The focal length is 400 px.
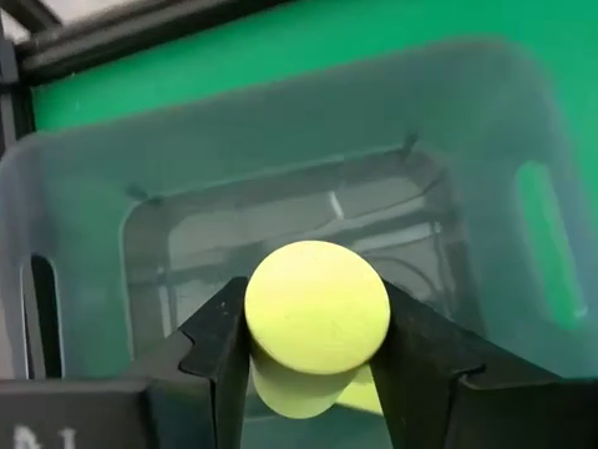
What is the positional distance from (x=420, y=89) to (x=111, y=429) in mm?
150

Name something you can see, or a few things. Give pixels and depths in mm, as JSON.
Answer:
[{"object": "yellow ball", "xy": [317, 309], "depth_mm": 82}]

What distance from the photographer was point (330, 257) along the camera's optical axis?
0.087 meters

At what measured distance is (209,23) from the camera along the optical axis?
22.7 cm

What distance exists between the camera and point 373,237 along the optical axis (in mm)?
209

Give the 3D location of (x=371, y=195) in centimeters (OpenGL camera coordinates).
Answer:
(3.7, 1.5, -21.2)

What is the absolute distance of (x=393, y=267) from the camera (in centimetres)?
20.6

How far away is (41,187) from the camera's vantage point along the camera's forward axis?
0.550ft

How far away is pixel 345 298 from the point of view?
0.083 metres

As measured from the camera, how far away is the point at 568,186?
130 millimetres

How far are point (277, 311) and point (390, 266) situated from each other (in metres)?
0.135

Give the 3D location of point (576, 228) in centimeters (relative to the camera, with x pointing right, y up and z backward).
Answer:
(8.6, -0.1, -13.1)

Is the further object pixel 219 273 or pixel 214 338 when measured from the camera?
pixel 219 273

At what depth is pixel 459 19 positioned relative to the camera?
221 millimetres

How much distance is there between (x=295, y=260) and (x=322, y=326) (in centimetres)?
1.5

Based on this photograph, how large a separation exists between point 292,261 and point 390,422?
4.0cm

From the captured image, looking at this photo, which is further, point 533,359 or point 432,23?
point 432,23

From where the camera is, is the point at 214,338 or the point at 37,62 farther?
the point at 37,62
